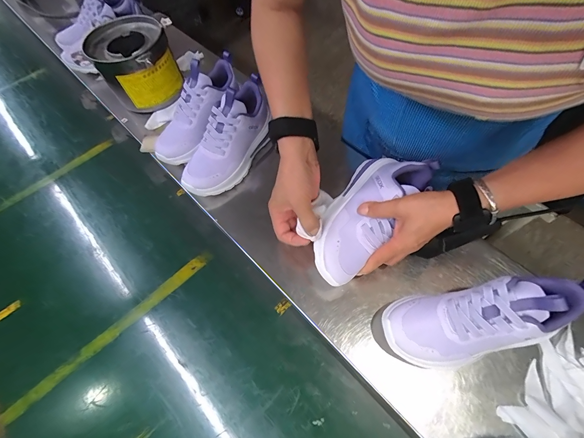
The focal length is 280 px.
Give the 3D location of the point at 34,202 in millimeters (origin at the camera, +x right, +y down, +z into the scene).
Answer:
(-476, -30, 519)

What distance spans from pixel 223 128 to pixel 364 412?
1.434ft

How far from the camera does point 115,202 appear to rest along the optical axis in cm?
51.1

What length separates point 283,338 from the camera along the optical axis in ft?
1.276

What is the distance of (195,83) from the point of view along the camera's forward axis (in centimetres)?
46.0

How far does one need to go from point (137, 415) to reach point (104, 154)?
0.480m

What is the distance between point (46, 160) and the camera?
22.78 inches

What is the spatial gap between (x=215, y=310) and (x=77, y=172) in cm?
41.5

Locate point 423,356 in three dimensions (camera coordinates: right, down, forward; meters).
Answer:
(0.150, 0.157, 0.320)

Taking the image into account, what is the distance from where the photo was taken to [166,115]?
22.38 inches

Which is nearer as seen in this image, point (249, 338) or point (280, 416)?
point (280, 416)

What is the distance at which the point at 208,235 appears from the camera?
18.55 inches

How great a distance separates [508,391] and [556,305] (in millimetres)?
136

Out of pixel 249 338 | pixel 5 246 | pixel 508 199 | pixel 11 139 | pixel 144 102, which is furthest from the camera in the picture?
pixel 11 139

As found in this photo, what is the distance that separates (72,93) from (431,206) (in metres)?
0.815

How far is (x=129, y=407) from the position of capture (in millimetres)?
358

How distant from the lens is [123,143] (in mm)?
581

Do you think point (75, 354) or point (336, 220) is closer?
point (336, 220)

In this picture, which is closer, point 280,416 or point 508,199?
point 508,199

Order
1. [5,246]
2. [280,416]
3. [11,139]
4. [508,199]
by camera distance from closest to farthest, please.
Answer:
[508,199], [280,416], [5,246], [11,139]

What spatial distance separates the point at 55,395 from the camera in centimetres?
37.0

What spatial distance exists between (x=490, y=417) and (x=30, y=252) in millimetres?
681

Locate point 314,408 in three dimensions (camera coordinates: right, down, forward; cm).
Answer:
(2.9, 23.8, 35.2)
